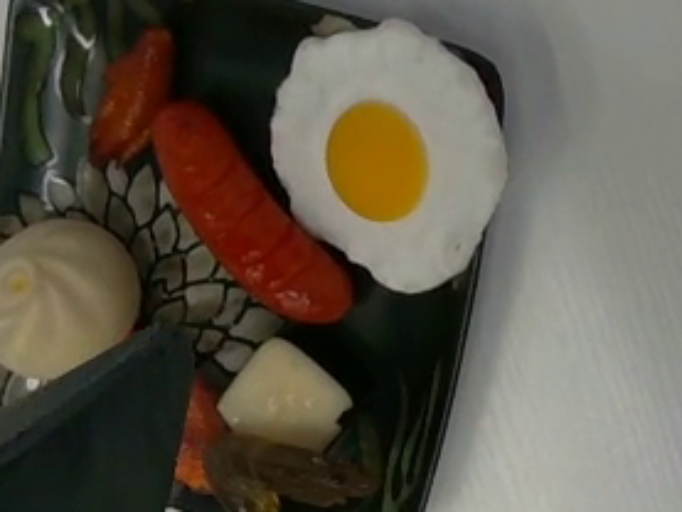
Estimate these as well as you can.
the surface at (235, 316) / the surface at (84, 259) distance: 5.7 cm
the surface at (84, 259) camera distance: 35.3 cm
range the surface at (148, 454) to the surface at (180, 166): 20.7 cm
